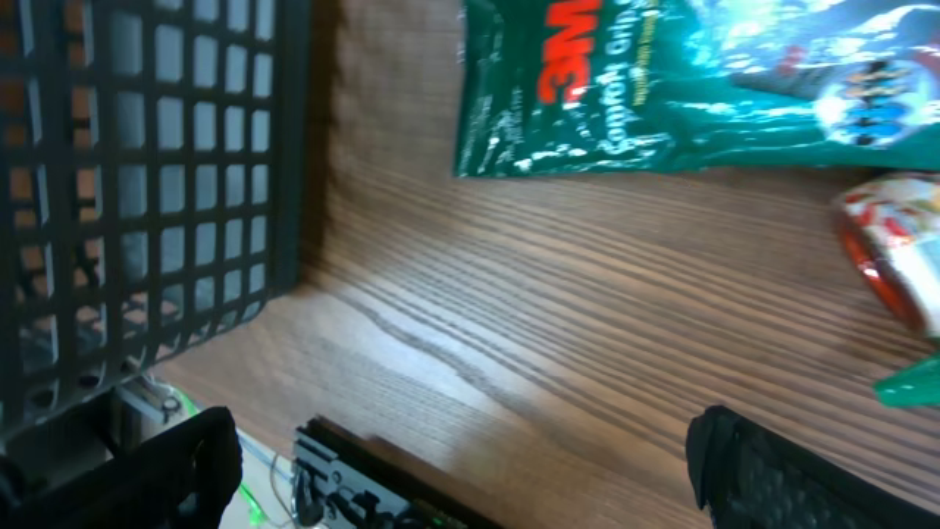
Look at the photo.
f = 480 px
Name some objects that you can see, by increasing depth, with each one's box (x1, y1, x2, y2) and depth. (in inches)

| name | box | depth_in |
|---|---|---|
| black plastic basket | [0, 0, 310, 439] | 10.0 |
| green 3M glove package | [455, 0, 940, 176] | 10.3 |

